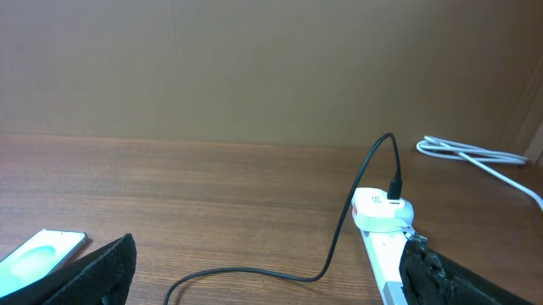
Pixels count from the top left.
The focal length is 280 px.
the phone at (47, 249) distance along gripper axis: 174 millimetres
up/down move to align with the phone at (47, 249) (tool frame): down 170 millimetres
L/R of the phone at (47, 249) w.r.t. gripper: left
